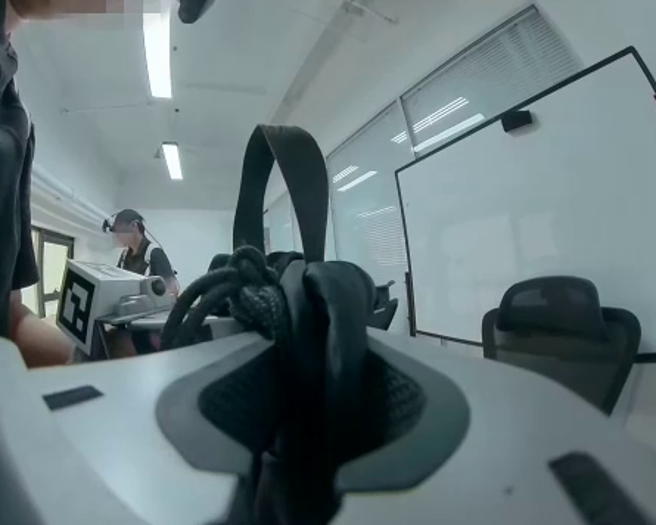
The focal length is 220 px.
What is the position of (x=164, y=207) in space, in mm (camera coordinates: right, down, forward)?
(-3243, -982, 3671)

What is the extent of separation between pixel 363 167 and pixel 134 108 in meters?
3.153

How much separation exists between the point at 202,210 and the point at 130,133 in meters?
2.008

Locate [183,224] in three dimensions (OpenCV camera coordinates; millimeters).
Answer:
(-2873, -659, 3885)

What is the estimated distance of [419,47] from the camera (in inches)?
45.41

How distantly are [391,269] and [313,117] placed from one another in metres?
2.126

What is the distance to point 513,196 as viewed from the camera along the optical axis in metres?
0.711

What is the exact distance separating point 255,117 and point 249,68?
91.0cm

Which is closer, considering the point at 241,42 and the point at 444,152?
the point at 444,152

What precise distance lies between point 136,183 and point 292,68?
3.780 meters

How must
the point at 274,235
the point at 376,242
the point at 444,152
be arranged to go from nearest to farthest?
the point at 444,152 → the point at 376,242 → the point at 274,235

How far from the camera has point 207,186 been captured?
13.367ft

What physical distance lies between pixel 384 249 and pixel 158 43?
2.492 m

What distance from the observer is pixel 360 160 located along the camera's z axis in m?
1.939

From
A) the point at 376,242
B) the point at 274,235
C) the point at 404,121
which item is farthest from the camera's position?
the point at 274,235

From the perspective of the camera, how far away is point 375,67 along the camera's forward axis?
1.531 metres

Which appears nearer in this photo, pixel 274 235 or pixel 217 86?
pixel 217 86

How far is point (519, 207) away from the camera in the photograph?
70.0 cm

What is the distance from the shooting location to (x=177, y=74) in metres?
1.706

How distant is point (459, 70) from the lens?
1016mm

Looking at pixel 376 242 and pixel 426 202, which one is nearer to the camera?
pixel 426 202

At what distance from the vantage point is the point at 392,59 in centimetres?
136.7

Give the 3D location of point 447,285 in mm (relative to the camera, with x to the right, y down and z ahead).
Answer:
(588, 127, 1055)
